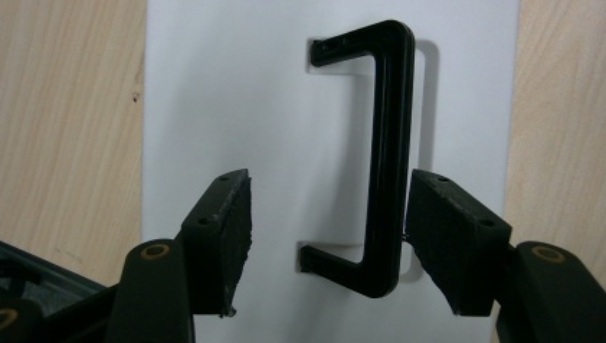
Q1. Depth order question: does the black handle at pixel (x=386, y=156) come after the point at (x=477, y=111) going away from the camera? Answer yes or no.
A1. No

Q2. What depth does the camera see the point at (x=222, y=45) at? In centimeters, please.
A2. 14.8 cm from the camera.

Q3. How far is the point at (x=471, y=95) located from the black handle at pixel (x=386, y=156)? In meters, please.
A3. I'd say 0.058 m.

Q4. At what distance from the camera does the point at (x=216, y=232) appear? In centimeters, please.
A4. Its depth is about 6.9 cm.

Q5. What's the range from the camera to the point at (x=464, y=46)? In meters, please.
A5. The camera is 0.139 m from the point at (x=464, y=46).

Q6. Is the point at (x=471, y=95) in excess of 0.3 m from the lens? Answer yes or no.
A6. No

